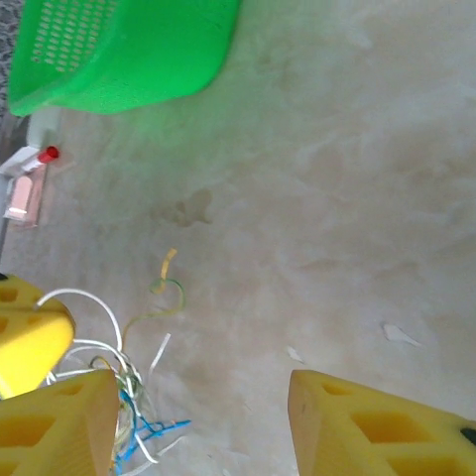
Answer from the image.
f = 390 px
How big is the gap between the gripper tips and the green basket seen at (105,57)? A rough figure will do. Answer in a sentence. Measured at the fingertips, my distance to the green basket is 194 millimetres.
